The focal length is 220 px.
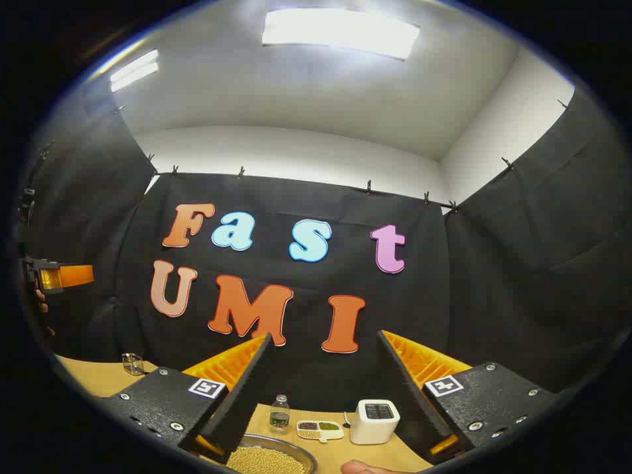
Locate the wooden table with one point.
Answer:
(93, 375)

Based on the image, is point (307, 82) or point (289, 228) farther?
point (307, 82)

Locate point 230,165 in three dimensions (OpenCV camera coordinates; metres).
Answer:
(-0.876, -0.830, 1.922)

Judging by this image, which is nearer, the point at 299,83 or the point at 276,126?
the point at 299,83

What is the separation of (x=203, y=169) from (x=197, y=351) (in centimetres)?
193.6

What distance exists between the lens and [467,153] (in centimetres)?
159.9

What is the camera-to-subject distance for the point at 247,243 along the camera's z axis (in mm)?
814

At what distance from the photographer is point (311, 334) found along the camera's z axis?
25.89 inches

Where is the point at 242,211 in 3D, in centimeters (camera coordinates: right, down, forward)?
(-32.6, -12.8, 89.1)

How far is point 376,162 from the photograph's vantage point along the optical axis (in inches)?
83.06

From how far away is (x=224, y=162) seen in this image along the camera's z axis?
1.929 m

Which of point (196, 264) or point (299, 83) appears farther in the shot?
point (299, 83)

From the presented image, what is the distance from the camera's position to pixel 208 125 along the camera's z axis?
2152 millimetres

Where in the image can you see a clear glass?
(132,363)

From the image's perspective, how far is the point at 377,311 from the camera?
69.5 cm

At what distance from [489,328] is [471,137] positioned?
210.3cm

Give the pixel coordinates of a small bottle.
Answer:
(280, 411)

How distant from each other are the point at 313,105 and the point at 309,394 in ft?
8.569

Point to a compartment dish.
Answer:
(320,428)

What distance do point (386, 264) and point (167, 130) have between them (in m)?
3.288

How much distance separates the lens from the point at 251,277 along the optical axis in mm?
742
